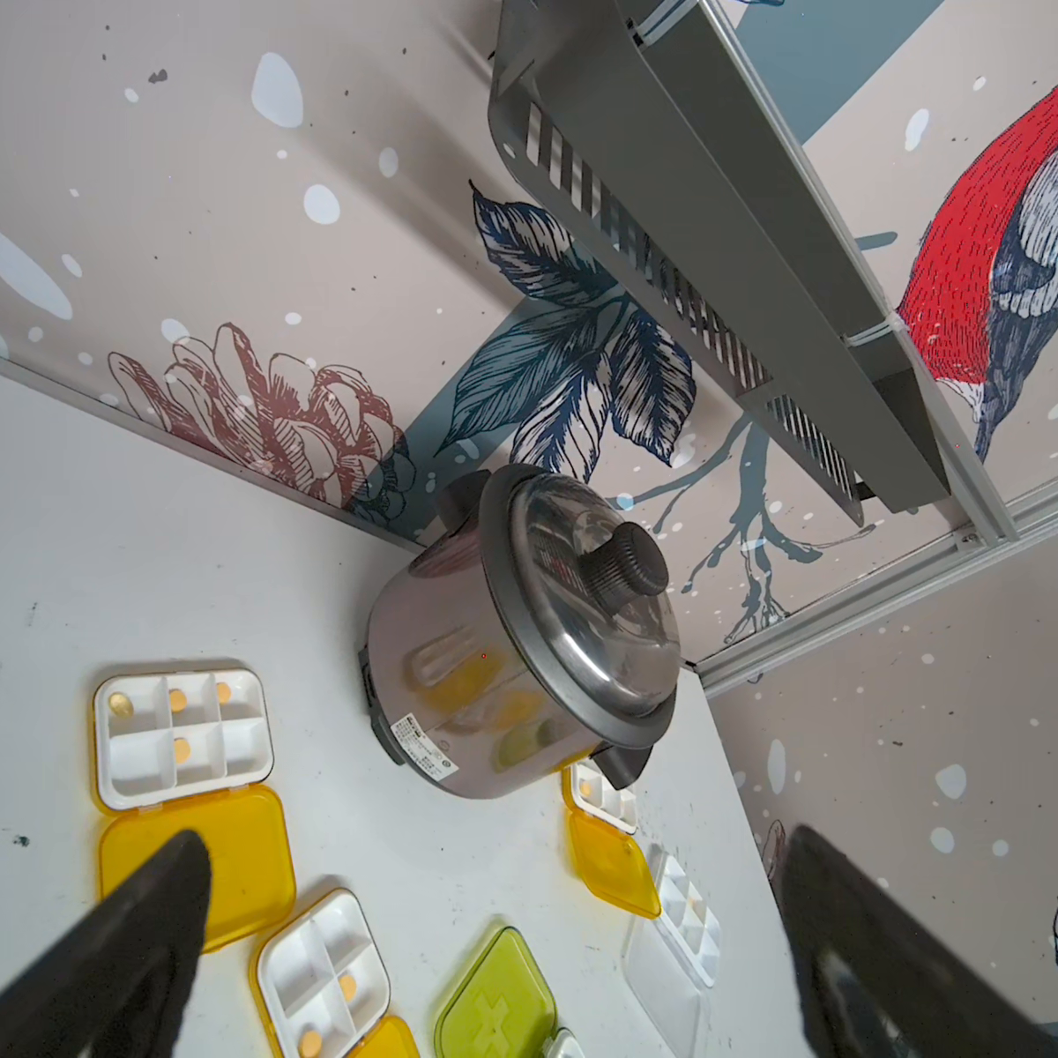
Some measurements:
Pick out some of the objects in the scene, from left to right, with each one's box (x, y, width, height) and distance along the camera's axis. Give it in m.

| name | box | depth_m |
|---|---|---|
| white compartment tray | [93, 668, 180, 142] | 0.326 |
| yellow plastic lid | [99, 785, 197, 167] | 0.347 |
| white compartment tray | [256, 890, 135, 168] | 0.327 |
| silver rice cooker | [361, 464, 320, 334] | 0.342 |
| green plastic lid | [435, 927, 121, 131] | 0.407 |
| grey metal wall shelf | [488, 0, 526, 538] | 0.217 |
| clear plastic lid | [510, 474, 172, 244] | 0.388 |
| yellow plastic lid | [566, 805, 95, 114] | 0.541 |
| white compartment tray | [570, 760, 68, 75] | 0.570 |
| white compartment tray | [654, 849, 68, 139] | 0.561 |

